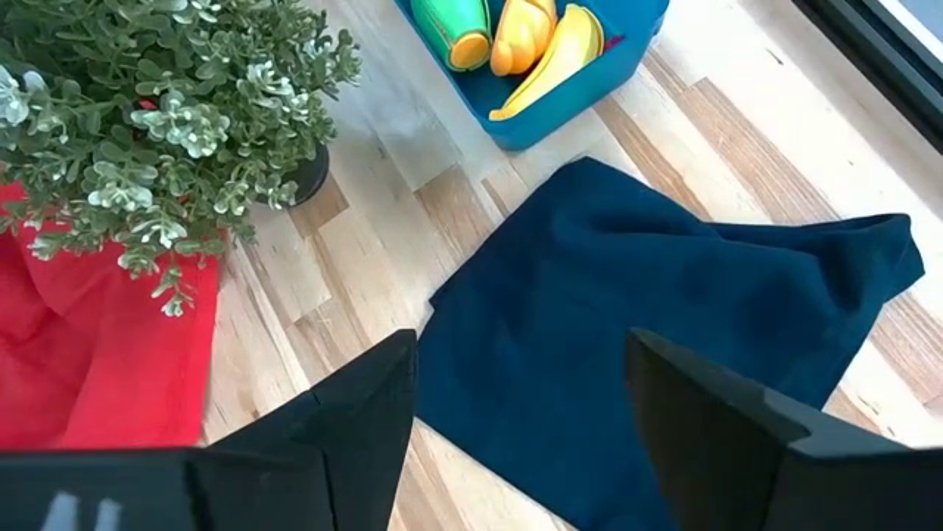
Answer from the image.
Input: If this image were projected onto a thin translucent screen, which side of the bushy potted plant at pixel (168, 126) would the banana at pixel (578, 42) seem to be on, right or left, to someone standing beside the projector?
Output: Right
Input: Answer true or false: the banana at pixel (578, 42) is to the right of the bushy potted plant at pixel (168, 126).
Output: True
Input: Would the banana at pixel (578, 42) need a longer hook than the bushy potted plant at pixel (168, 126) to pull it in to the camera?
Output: Yes
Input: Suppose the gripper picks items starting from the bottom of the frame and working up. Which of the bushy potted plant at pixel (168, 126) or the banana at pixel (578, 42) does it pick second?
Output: The banana
